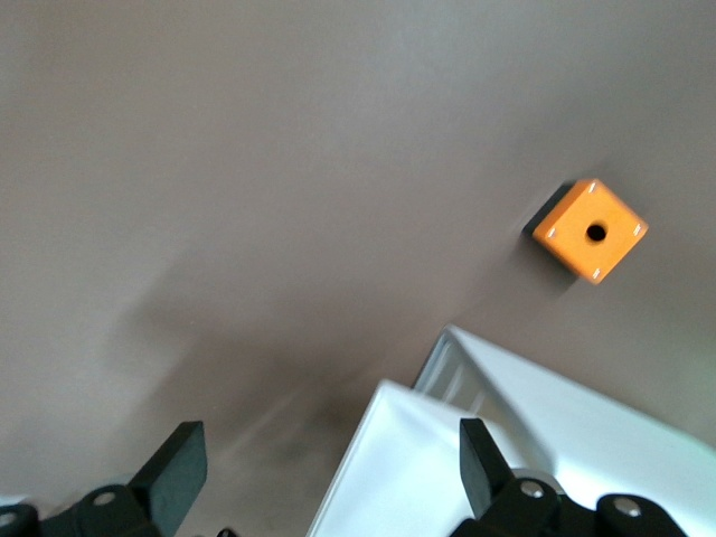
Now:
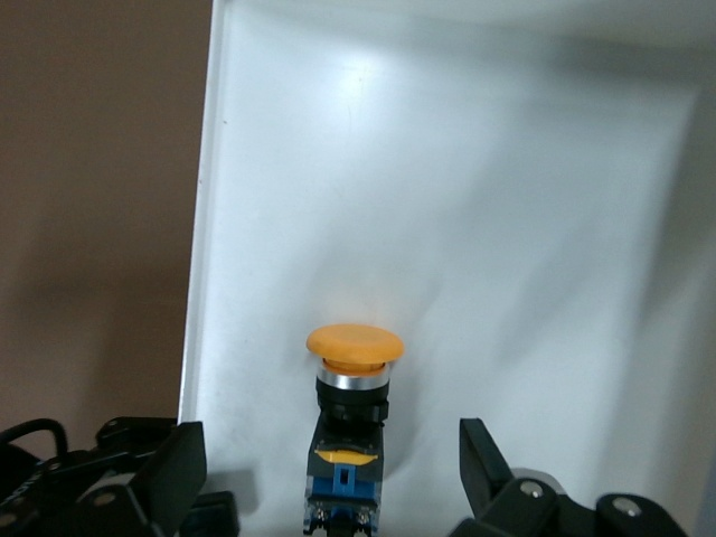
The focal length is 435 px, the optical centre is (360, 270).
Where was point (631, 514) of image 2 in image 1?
on the gripper
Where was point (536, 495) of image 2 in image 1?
on the gripper
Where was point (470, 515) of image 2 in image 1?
on the gripper
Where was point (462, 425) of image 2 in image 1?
on the gripper
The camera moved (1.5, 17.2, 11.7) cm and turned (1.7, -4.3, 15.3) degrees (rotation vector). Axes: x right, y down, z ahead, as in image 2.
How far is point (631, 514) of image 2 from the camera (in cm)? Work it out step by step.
In image 1: it moves with the camera, so can't triangulate
Depth ≈ 9.2 cm
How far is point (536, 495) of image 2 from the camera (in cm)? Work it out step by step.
In image 1: it moves with the camera, so can't triangulate
Depth ≈ 10.1 cm
